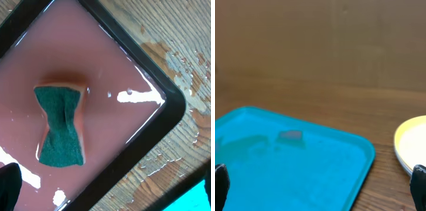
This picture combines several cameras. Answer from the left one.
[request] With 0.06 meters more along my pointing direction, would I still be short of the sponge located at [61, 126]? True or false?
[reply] true
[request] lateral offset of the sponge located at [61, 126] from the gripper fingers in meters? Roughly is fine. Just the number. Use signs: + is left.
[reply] 0.05
